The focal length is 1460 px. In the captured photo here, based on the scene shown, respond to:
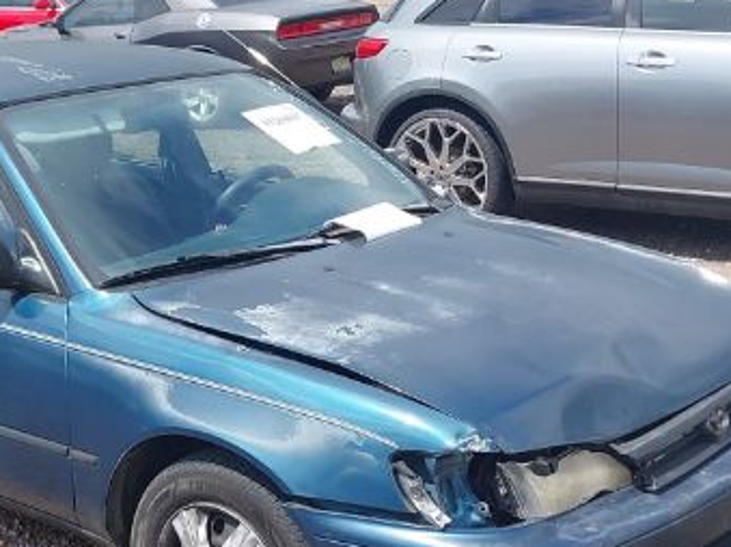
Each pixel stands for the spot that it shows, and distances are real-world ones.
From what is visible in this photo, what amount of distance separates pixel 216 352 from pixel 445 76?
16.4ft

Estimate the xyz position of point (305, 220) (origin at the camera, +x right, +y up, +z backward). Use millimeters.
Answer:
(-190, 162, -4565)

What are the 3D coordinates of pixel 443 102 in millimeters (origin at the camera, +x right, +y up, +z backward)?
(433, 975, -8624)

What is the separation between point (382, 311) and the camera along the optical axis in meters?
3.95

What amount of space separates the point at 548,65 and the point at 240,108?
354cm

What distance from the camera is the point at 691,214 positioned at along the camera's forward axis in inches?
308

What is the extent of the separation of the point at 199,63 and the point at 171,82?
258 mm

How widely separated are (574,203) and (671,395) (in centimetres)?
459

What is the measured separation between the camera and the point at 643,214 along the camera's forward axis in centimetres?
896

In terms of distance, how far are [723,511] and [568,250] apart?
3.74 ft

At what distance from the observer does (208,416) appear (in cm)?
365

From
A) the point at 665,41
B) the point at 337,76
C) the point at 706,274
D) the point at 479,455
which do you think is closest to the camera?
the point at 479,455

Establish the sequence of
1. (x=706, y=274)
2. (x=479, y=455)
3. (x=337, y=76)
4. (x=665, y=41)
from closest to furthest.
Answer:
(x=479, y=455) → (x=706, y=274) → (x=665, y=41) → (x=337, y=76)

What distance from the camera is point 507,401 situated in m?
3.51

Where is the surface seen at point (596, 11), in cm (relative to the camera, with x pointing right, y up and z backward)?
(121, 138, -816)

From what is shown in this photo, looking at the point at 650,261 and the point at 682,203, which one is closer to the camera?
the point at 650,261

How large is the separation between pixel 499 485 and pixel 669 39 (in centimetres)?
482

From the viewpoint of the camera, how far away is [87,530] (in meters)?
4.07

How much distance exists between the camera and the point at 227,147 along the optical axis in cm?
471

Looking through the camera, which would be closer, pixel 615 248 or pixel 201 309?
pixel 201 309

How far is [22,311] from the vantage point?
410 centimetres

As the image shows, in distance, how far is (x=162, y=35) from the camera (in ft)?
47.5

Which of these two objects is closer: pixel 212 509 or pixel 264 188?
pixel 212 509
